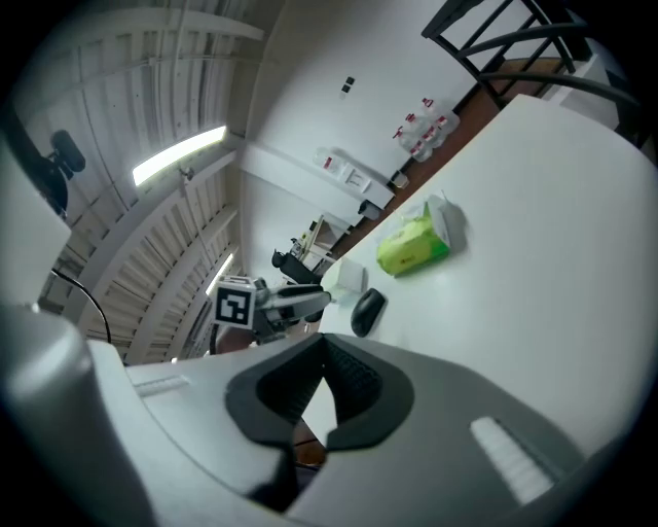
Report the depth value at the spot at pixel (211, 253).

3.66 m

How far away does the spot at pixel (302, 144) sit from the point where this was shot?

2.16 m

What is the depth value of the spot at pixel (423, 208)?

0.22 m

